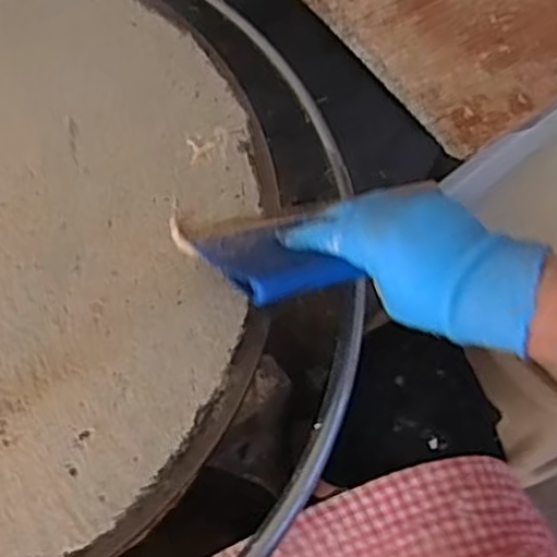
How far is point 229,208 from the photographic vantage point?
22.75 inches

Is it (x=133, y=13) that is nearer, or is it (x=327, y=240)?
(x=327, y=240)

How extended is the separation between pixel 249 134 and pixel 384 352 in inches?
8.50

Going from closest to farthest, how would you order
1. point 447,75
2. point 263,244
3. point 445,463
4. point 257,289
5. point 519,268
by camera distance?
point 519,268, point 257,289, point 263,244, point 445,463, point 447,75

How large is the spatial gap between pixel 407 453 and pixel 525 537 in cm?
10.1

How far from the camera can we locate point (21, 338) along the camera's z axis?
1.697 ft

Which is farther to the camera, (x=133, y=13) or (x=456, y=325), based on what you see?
(x=133, y=13)

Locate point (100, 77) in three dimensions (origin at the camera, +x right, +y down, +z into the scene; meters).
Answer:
(-0.148, -0.167, 0.616)

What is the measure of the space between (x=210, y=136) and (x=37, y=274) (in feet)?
0.577

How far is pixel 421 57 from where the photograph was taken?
2.268 ft

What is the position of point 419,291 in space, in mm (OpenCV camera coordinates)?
(78, 7, 438)

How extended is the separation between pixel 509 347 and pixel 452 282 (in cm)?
4.5

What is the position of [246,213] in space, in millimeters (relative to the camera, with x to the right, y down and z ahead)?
(-25, -50, 579)

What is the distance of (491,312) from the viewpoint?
0.420 metres

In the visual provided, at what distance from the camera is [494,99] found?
68.0cm

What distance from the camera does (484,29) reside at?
71.5 cm

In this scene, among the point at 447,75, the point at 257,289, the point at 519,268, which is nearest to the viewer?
the point at 519,268

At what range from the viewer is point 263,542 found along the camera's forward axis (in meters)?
0.521

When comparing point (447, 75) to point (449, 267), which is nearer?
point (449, 267)

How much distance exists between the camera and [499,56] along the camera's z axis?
70.3cm

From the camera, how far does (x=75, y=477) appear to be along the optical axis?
19.06 inches

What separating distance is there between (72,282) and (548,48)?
481mm

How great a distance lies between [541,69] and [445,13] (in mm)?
100
